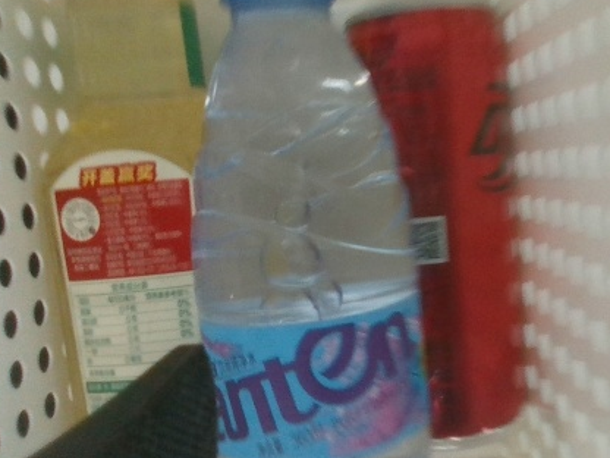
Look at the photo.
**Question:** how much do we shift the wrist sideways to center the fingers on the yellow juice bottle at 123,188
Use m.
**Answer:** 0.099 m left, more or less.

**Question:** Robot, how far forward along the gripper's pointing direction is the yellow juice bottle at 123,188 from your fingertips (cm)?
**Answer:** 11.8 cm from the fingertips.

